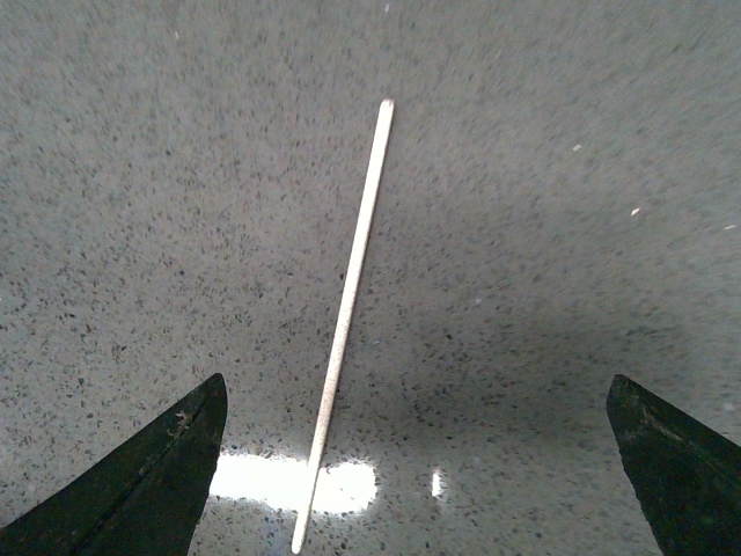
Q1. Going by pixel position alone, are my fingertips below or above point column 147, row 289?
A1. below

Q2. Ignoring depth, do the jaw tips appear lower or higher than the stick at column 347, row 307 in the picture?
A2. lower

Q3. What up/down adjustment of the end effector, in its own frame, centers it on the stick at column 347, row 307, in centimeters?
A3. down 5.3

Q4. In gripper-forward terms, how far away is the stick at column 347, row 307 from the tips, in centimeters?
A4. 11.4

